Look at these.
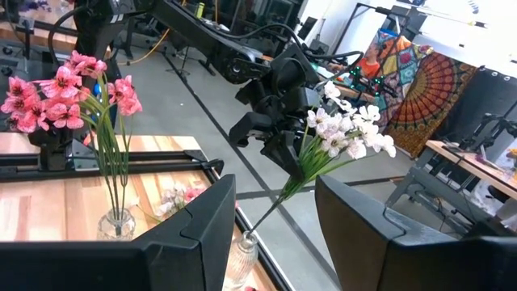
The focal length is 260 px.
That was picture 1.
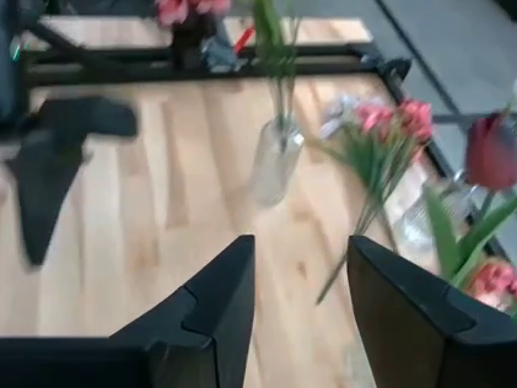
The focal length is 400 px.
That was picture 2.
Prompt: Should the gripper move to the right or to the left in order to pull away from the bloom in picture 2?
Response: left

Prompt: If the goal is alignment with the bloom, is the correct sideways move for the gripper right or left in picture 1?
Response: left

